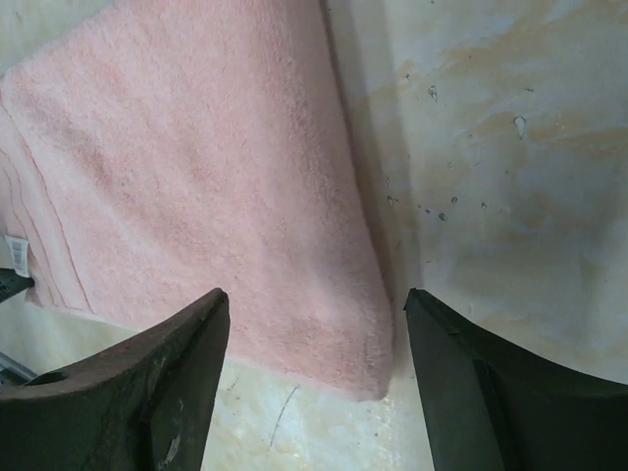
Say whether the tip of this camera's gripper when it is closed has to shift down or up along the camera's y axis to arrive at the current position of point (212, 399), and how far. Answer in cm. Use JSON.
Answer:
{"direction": "down", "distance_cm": 2.8}

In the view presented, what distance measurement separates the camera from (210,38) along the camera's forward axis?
0.544ft

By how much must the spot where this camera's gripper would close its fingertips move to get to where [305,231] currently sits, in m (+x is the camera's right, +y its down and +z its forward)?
(-0.006, -0.023, 0.021)

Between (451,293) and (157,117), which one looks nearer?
(451,293)

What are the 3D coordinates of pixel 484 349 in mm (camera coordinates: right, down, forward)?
(36, 24, 88)

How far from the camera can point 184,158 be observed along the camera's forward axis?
0.657ft

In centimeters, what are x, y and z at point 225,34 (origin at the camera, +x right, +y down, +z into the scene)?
(-3.3, -7.5, 16.0)

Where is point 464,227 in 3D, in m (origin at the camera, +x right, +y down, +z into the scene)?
(0.052, -0.003, 0.145)

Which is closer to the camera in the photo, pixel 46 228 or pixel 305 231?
pixel 305 231

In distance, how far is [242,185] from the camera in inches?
7.21

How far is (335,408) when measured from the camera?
8.34 inches

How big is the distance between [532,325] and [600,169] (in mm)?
56

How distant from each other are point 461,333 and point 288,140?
0.096 metres

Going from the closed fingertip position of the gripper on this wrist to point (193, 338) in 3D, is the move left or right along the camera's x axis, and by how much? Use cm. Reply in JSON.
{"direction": "left", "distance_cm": 3.3}

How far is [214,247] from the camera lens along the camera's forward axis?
208 millimetres

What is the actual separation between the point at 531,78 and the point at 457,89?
2.2 cm

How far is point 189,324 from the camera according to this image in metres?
0.108

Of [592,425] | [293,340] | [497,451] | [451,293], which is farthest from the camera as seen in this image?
[293,340]

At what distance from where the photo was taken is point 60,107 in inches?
9.72

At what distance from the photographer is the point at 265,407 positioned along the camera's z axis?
0.809ft

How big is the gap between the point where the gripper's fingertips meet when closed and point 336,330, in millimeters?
33

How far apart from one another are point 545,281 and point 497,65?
2.74 inches

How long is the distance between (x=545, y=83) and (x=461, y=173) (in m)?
0.036

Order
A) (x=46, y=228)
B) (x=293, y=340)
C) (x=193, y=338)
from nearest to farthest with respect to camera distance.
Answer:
1. (x=193, y=338)
2. (x=293, y=340)
3. (x=46, y=228)

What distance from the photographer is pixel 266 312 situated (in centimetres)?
19.9

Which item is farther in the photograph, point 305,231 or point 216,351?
point 305,231
